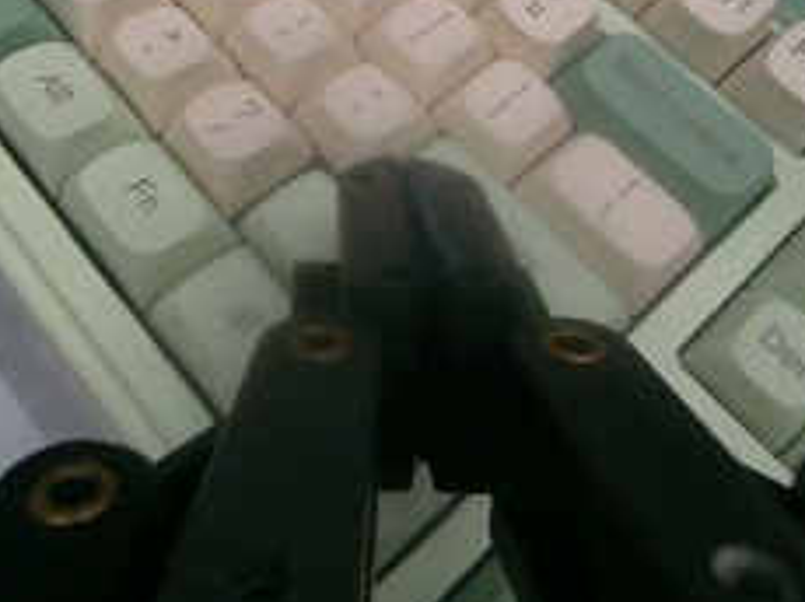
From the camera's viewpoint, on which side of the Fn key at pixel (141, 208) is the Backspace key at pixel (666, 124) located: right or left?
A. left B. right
B
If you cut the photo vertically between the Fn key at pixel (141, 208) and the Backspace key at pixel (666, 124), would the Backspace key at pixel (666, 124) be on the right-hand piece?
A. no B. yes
B
